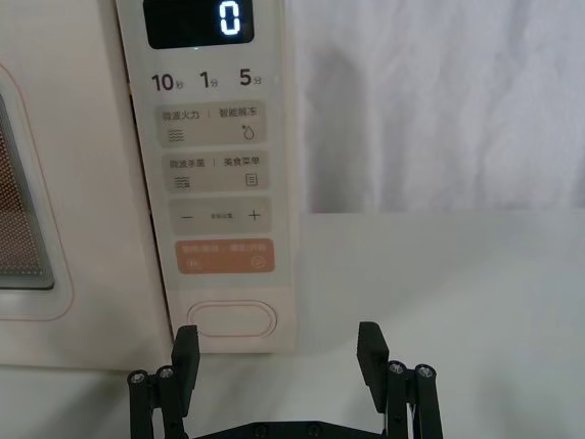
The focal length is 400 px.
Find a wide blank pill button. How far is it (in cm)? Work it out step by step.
Position in the image: (233, 319)
Endpoints: (187, 319), (276, 319)
Span in the image = 276 - 187 = 89 px
Real span ~ 5.8 cm
Distance from the camera = focal length * real span / span in the image = 400 * 5.8 / 89 = 26.1 cm
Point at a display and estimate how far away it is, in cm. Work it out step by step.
Position in the image: (198, 20)
Endpoints: (145, 24), (252, 15)
Span in the image = sqrt((252 - 145)**2 + (24 - 15)**2) = 107 px
Real span ~ 5.2 cm
Distance from the camera = focal length * real span / span in the image = 400 * 5.2 / 107 = 19.4 cm
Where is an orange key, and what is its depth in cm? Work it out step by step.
Position in the image: (224, 257)
Endpoints: (177, 257), (274, 255)
Span in the image = sqrt((274 - 177)**2 + (257 - 255)**2) = 97 px
Real span ~ 5.9 cm
Distance from the camera = focal length * real span / span in the image = 400 * 5.9 / 97 = 24.3 cm
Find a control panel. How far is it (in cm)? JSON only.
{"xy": [214, 149], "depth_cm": 21.7}
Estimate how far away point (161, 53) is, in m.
0.200
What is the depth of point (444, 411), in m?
0.237
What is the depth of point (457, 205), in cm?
57.3
